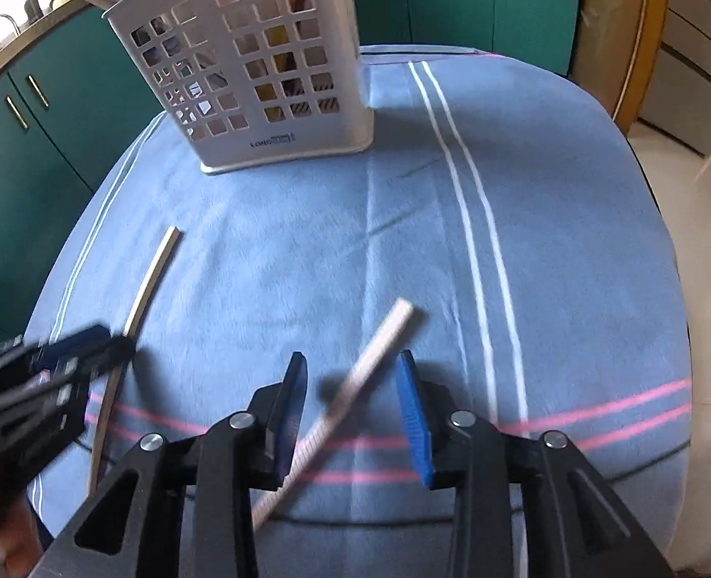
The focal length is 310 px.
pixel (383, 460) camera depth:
11.3 centimetres
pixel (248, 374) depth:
13.8 centimetres
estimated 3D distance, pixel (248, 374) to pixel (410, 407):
8.2 centimetres
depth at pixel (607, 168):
16.5 centimetres
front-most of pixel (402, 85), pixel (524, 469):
pixel (524, 469)
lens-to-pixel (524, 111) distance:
19.8 centimetres
